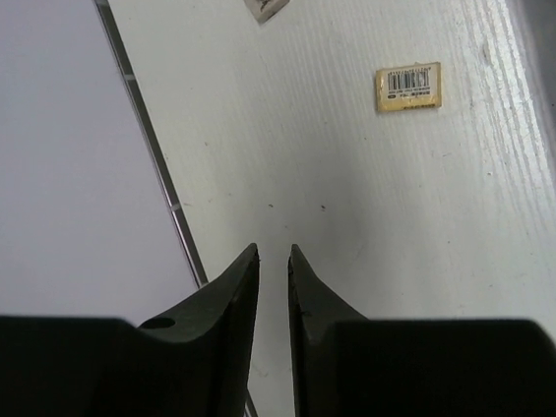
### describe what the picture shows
a wrist camera view looking down past two black gripper fingers at a pale surface, with a small barcoded block at the upper right and a bit of another object cut off at the top.

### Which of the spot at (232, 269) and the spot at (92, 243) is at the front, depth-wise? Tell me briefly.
The spot at (232, 269), I think.

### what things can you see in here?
a small yellowish block with a barcode label, part of another small object at the top edge, and the dark gripper fingers.

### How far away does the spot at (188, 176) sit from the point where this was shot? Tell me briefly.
0.272 m or so.

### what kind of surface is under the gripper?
a flat, pale whitish surface with a few dark specks and a dark strip running along its left side.

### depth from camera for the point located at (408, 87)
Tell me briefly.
Depth: 0.197 m.

